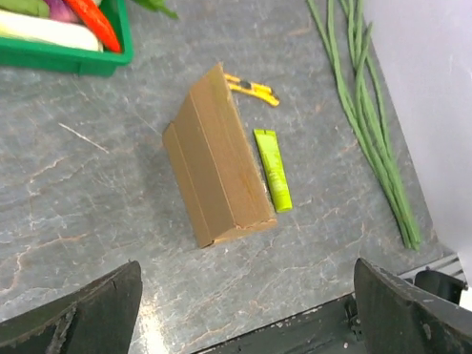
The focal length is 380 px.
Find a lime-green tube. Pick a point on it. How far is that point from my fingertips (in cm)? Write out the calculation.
Where the fingertips would meet: pixel (246, 268), depth ≈ 14.9 cm
Lime-green tube: pixel (266, 137), depth ≈ 65.2 cm
Ahead = object depth - fingertip depth = 65.2 - 14.9 = 50.3 cm
Right of the fingertips ≈ 2.8 cm
Down from the fingertips ≈ -16.1 cm
Straight-line distance = sqrt(ahead^2 + right^2 + down^2) = sqrt(50.3^2 + 2.8^2 + (-16.1)^2) = 52.9 cm
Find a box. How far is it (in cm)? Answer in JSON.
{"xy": [215, 166], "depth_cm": 43.3}
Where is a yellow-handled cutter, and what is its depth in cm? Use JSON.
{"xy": [251, 89], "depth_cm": 66.8}
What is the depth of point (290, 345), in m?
0.584
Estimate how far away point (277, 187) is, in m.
0.619
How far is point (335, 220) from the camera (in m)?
0.707
